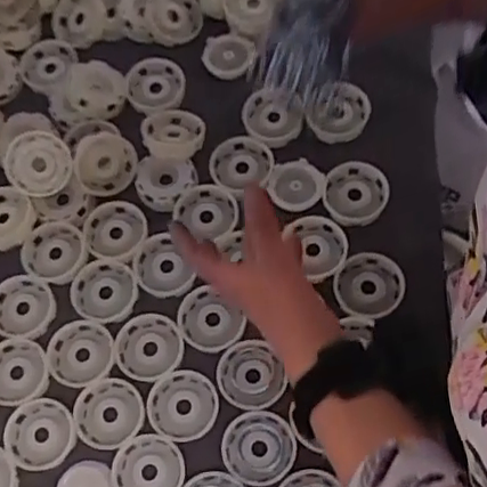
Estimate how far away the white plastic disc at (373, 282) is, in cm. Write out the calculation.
Endpoints: (332, 284), (405, 284)
Physical size ~ 6.8 cm
Size in the image = 405 - 332 = 73 px
Focal length ~ 710 px
Distance = focal length * physical size / size in the image = 710 * 6.8 / 73 = 66.1 cm
